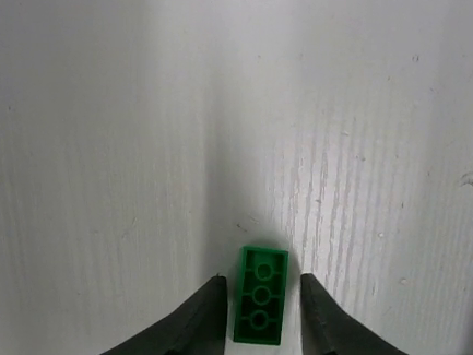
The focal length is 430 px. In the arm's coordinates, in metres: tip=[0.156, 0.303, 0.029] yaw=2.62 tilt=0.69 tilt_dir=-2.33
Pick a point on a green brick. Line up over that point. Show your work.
Green brick: pixel (260, 297)
Going straight down, the gripper lands at: (262, 283)
Offset right in the picture ≈ -0.001 m
Offset up in the picture ≈ -0.005 m
Picture right, in the arm's axes = (cos(yaw), sin(yaw)) = (cos(2.62), sin(2.62)) = (-0.867, 0.498)
Picture up, in the arm's axes = (-sin(yaw), cos(yaw)) = (-0.498, -0.867)
Move = offset right × picture right + offset up × picture up = -0.001 × (-0.867, 0.498) + (-0.005) × (-0.498, -0.867) = (0.003, 0.004) m
Goal = tip + move = (0.156, 0.303) + (0.003, 0.004) = (0.159, 0.307) m
Length of the move = √(0.003² + 0.004²) = 0.005 m
Already lined up (within 0.02 m)? 0.005 < 0.02, so yes
